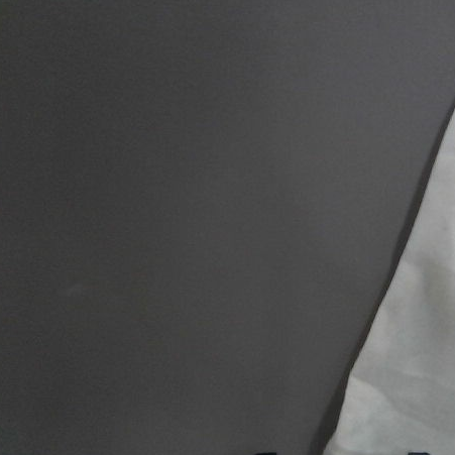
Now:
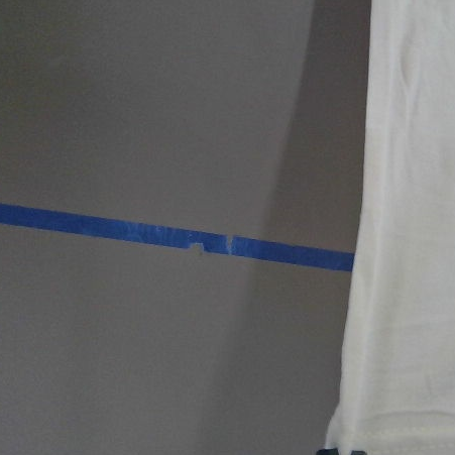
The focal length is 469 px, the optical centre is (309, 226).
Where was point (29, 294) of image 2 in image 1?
out of view
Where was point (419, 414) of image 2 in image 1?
out of view
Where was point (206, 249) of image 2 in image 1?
out of view
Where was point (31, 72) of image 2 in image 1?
[32, 295]
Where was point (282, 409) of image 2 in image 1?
out of view
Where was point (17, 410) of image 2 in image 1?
out of view
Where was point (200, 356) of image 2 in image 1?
out of view
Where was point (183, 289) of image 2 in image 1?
out of view
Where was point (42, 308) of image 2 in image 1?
out of view
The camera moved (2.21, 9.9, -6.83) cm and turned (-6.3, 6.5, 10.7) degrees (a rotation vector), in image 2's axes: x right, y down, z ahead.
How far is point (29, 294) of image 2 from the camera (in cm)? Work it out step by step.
Match in image 1: out of view, so can't triangulate
Depth by eye: about 24.1 cm
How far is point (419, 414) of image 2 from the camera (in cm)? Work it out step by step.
Match in image 1: out of view, so can't triangulate
Depth by eye: about 22.2 cm
